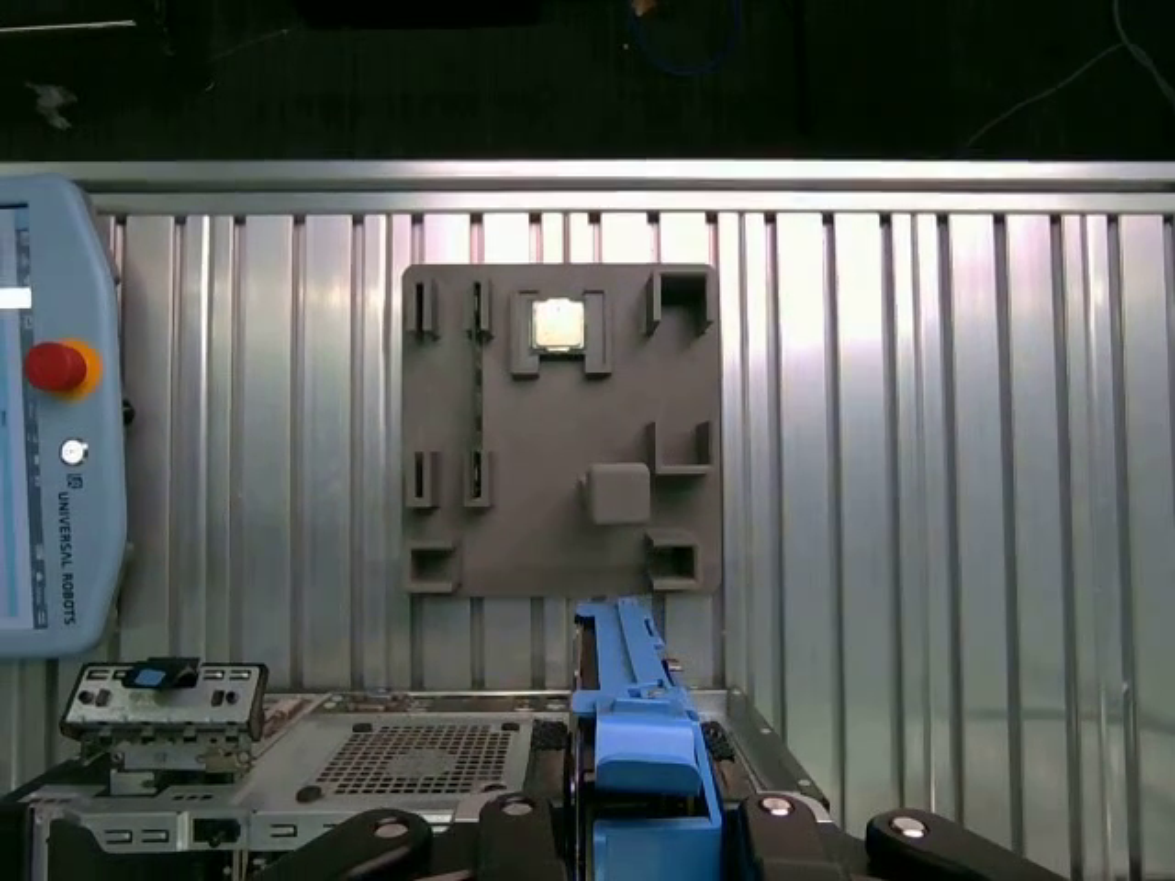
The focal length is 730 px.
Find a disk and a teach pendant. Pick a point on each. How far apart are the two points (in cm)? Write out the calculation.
Disk: at (634, 736), depth ≈ 12.4 cm
Teach pendant: at (55, 406), depth ≈ 43.3 cm
Gap in the image plane ≈ 33.7 cm
Depth gap = 43.3 − 12.4 = 30.9 cm
Total distance = √(gap in the image plane² + depth gap²) = √(33.7² + 30.9²) = 45.7 cm
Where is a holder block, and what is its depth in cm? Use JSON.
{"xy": [560, 432], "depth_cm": 47.0}
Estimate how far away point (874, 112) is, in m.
1.331
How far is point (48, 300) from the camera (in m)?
0.436
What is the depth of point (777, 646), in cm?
47.9
